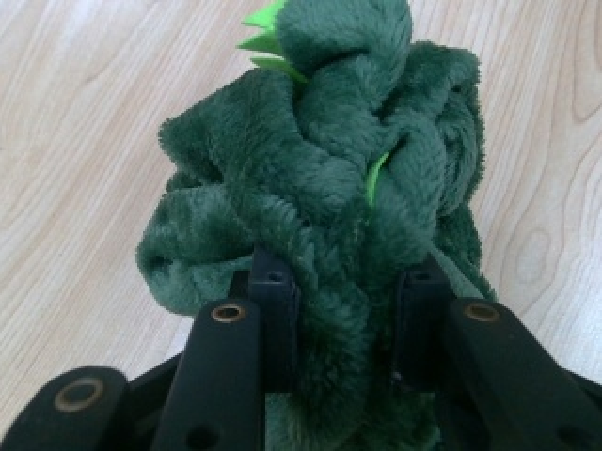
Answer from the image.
Report the depth value at point column 46, row 215. (Unit: centimeters) No need to be exact.
Answer:
19
I need to know if point column 570, row 423 is closer than 2 cm to the camera.
Answer:
nope
Find the real distance, not the image one, between the plush toy at column 333, row 188 and point column 589, row 106. (Unit: centimeters) No need to be exact.
Answer:
17
